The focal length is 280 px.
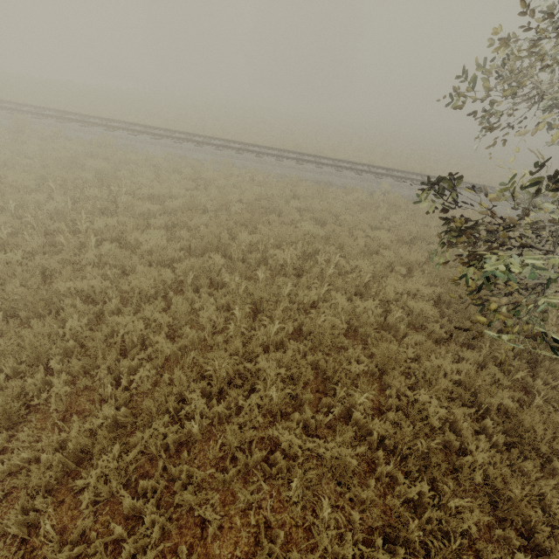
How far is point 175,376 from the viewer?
4.11 metres

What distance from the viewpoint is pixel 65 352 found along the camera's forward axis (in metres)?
4.65

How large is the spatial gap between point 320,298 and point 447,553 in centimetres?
440

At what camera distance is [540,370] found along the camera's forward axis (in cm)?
580

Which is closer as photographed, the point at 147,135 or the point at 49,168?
the point at 49,168

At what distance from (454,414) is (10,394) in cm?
660

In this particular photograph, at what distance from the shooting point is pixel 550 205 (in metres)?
5.02

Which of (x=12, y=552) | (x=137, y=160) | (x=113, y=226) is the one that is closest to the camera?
(x=12, y=552)

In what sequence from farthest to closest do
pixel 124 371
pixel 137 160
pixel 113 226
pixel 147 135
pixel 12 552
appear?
pixel 147 135 → pixel 137 160 → pixel 113 226 → pixel 124 371 → pixel 12 552

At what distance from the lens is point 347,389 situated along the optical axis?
461 centimetres

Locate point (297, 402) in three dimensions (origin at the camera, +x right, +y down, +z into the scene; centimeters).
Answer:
(30, 204, 465)

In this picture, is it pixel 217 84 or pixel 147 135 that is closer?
pixel 147 135

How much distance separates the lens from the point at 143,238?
737 centimetres

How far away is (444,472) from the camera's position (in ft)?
12.3

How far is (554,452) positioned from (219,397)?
5443mm

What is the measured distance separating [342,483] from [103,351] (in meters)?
4.08

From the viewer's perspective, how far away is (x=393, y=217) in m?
11.1

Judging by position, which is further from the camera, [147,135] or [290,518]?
[147,135]

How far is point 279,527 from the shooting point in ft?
11.1
